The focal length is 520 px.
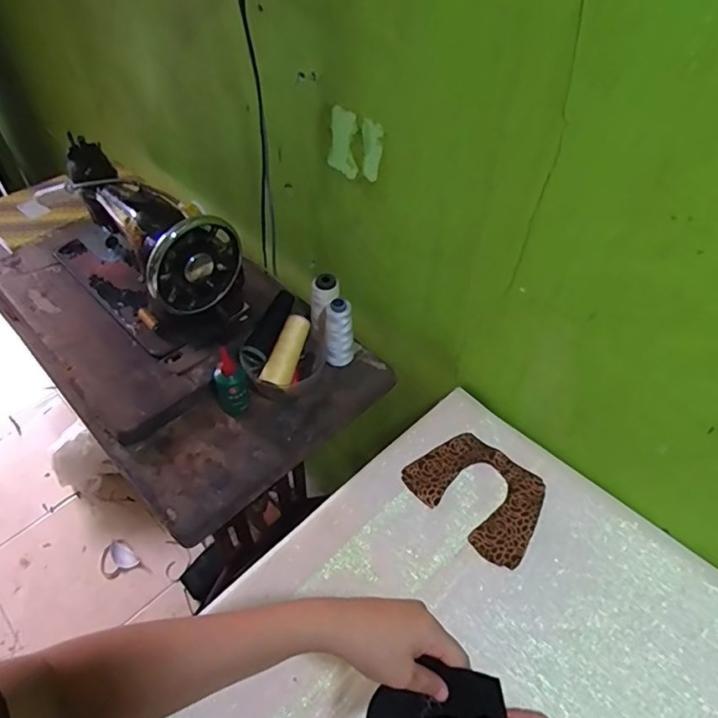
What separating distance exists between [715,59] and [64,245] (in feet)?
3.174

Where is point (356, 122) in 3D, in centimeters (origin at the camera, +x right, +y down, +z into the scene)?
(-0.4, -29.0, 65.3)

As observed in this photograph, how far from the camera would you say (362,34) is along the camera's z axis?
1.888 feet

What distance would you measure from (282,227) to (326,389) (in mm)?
305

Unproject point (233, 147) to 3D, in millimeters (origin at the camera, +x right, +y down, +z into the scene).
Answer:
(-227, -378, 937)

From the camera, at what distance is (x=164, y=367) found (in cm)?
77.3

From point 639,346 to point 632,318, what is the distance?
32 millimetres

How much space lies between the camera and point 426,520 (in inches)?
25.19

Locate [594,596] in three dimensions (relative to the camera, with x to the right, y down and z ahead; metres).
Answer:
(0.257, 0.261, 0.589)

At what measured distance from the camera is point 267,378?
2.389 ft

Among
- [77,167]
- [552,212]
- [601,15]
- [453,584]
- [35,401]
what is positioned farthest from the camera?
[35,401]

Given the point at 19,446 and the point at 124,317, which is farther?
the point at 19,446

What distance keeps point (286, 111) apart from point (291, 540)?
576 millimetres

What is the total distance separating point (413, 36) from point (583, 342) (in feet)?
1.195

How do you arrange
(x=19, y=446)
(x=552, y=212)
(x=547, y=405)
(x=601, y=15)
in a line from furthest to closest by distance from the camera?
(x=19, y=446) > (x=547, y=405) > (x=552, y=212) > (x=601, y=15)

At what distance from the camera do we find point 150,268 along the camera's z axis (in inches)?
25.42

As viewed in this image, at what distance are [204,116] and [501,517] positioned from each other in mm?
814

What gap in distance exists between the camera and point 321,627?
1.216ft

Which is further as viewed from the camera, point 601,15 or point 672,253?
point 672,253

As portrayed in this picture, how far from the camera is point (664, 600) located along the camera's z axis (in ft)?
1.927

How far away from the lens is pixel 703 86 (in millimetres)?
397

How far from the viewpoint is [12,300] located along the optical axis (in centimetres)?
84.8

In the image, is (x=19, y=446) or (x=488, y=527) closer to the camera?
(x=488, y=527)
